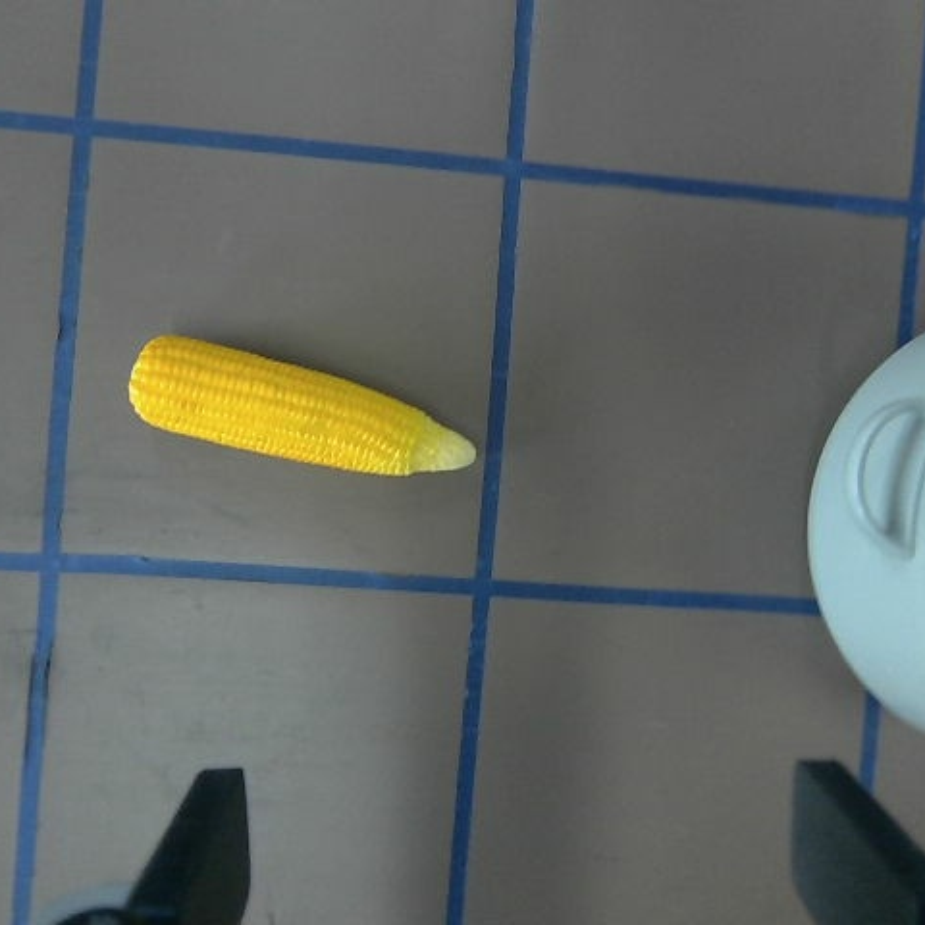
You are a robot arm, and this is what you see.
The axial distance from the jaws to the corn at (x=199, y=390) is thirty centimetres.
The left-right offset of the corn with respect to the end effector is fourteen centimetres to the left.
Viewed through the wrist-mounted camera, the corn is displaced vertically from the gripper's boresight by six centimetres up.
